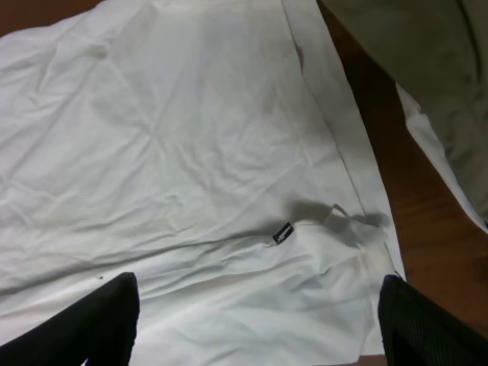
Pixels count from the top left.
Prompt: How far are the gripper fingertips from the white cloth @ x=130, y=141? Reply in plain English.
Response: Straight-line range from the fingertips to the white cloth @ x=130, y=141: 25.1 centimetres.

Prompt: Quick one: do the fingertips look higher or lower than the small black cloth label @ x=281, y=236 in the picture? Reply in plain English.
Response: In the picture, the fingertips appear lower than the small black cloth label @ x=281, y=236.

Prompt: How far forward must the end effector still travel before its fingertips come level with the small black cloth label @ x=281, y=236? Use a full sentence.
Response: To be level with the small black cloth label @ x=281, y=236, the gripper must still advance 15.2 centimetres.

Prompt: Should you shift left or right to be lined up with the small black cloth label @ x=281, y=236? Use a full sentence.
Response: To center on the small black cloth label @ x=281, y=236, the arm must translate right.

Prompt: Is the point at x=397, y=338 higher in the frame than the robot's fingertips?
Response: No.

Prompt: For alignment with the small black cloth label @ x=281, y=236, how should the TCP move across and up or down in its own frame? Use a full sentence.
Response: The alignment correction needed for the small black cloth label @ x=281, y=236 in the end effector's frame is 1.7 centimetres right and 8.2 centimetres down.

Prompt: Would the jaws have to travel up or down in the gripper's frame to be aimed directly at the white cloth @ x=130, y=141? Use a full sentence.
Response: In the gripper's frame, pointing straight at the white cloth @ x=130, y=141 requires the gripper to move down.

